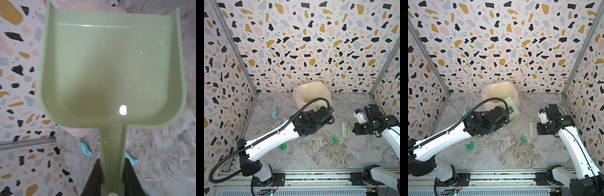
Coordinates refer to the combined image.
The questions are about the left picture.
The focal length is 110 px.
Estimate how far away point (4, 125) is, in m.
0.537
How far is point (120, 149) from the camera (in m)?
0.080
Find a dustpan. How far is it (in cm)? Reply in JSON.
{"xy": [109, 68], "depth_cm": 11.4}
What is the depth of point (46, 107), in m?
0.087
